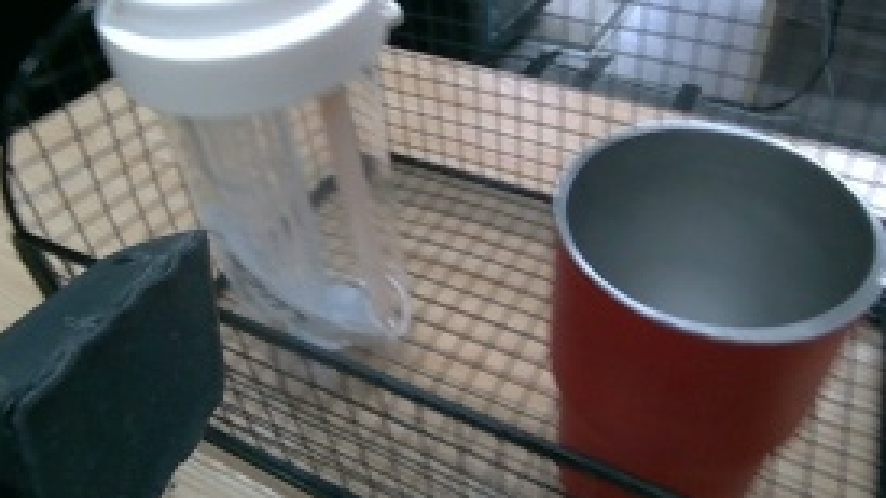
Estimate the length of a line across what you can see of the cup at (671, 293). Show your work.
True size ≈ 7.1 cm
Edges: (557, 246), (831, 361)
Apparent size = √((831 − 557)² + (361 − 246)²) = 297 px
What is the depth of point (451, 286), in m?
0.360
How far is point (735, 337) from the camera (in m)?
0.155
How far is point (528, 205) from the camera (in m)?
0.408
